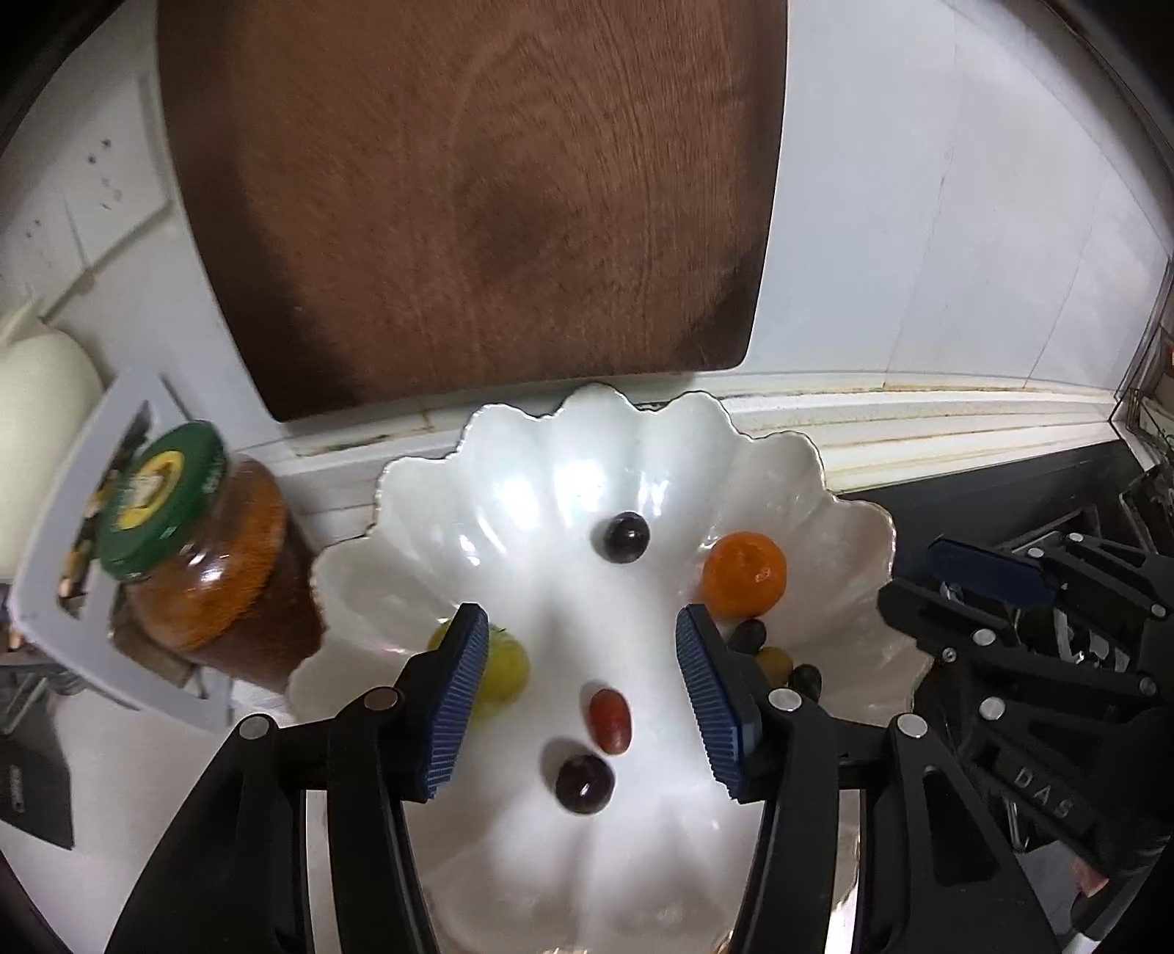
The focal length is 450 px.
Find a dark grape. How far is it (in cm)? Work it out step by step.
Pixel: (626, 538)
Opposite edges: (625, 511), (625, 563)
Apparent span = 563 - 511 = 52 px
True span: about 2.9 cm
Depth = focal length * true span / apparent span = 450 * 2.9 / 52 = 25.1 cm
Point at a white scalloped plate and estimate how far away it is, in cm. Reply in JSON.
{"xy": [588, 456], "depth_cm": 26.6}
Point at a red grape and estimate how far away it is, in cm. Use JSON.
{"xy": [610, 720], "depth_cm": 18.6}
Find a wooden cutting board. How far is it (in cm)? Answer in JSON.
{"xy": [478, 206], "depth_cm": 15.2}
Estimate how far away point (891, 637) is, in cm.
17.0
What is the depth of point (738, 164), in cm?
14.3
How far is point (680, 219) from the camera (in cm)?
16.3
